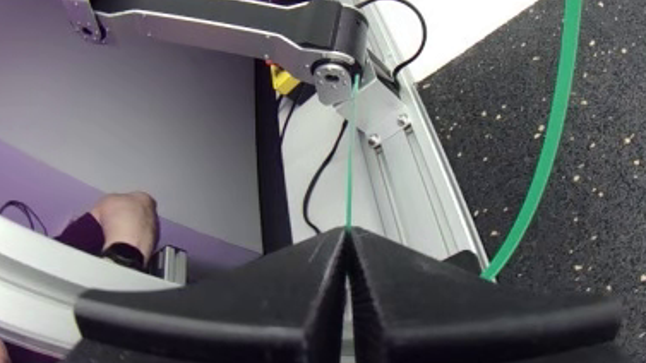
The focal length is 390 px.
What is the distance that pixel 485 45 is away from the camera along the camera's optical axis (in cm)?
39.1

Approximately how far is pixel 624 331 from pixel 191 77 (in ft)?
6.387

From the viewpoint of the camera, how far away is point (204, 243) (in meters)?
1.454

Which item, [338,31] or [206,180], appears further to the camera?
[206,180]

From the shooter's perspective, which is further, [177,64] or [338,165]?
[177,64]

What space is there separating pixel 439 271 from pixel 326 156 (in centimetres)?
46.3

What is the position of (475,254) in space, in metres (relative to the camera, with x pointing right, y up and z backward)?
(0.123, -0.062, -0.299)

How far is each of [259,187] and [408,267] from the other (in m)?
1.732

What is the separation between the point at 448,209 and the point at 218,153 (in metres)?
1.535

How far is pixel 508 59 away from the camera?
36.5cm

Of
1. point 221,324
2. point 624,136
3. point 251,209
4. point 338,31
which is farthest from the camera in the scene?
point 251,209

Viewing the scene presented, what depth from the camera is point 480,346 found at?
0.040m

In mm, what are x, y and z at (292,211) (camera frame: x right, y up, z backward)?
(-42, -42, -535)

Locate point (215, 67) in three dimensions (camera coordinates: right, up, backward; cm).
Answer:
(-60.0, 61.0, -201.6)

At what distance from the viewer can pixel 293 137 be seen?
0.598 m

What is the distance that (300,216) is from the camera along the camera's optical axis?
0.518 meters

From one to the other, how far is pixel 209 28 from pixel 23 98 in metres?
1.206

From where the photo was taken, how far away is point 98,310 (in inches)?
1.63

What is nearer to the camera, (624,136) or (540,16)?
(624,136)

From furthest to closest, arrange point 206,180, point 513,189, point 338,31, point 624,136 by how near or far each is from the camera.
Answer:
1. point 206,180
2. point 338,31
3. point 513,189
4. point 624,136

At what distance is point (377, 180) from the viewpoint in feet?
1.320

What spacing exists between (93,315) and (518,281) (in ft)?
1.041

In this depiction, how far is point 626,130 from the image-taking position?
0.255m
